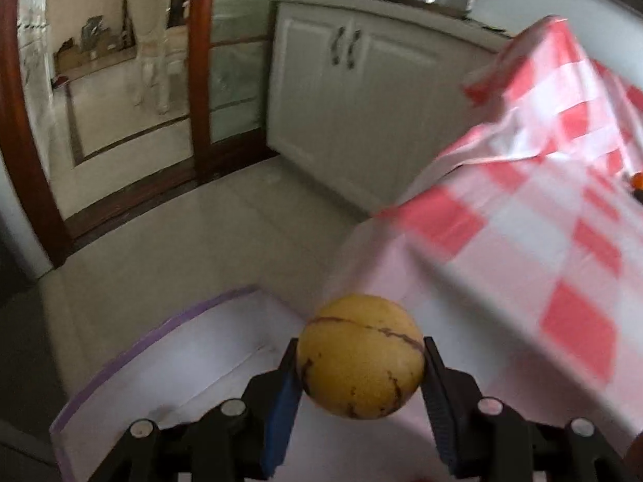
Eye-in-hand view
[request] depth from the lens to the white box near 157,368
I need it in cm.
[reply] about 22.0 centimeters
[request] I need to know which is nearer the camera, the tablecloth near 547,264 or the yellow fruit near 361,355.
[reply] the yellow fruit
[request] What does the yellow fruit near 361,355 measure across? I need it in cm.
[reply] about 4.1 centimeters
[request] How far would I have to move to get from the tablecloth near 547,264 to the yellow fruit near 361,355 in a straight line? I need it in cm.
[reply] about 14.7 centimeters
